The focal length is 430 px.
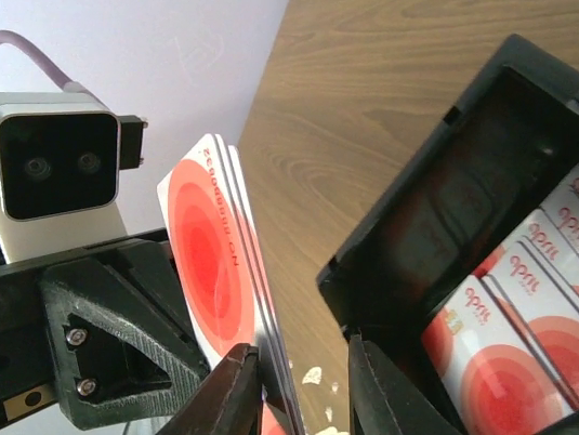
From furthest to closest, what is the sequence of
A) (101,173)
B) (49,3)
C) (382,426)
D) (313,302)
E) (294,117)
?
(49,3) → (294,117) → (313,302) → (101,173) → (382,426)

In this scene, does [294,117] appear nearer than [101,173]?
No

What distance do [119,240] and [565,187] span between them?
0.198 m

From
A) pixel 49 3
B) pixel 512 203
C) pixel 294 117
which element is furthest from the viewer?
pixel 49 3

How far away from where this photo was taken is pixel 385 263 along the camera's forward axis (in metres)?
0.212

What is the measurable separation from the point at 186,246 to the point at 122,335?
4.4 centimetres

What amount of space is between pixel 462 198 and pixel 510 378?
83 mm

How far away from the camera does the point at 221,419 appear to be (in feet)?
0.199

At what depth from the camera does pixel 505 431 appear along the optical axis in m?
0.181

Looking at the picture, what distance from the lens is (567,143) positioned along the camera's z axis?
181mm

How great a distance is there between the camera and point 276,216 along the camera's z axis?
480 mm

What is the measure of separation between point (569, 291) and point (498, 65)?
97 mm

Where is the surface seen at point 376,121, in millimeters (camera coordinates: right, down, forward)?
(73, -80, 354)

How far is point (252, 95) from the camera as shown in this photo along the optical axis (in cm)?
71.9

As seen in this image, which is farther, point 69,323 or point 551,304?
point 551,304

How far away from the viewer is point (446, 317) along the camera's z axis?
22.6cm

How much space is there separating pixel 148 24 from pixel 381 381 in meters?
0.686

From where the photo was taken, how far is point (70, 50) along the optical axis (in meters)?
0.611

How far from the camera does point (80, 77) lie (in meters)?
0.625

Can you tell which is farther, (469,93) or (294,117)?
(294,117)

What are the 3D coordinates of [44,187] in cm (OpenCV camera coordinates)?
(-9.0, -1.1, 15.9)

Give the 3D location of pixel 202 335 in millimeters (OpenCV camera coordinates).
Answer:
(-26, 36, 129)

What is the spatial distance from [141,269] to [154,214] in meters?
0.577
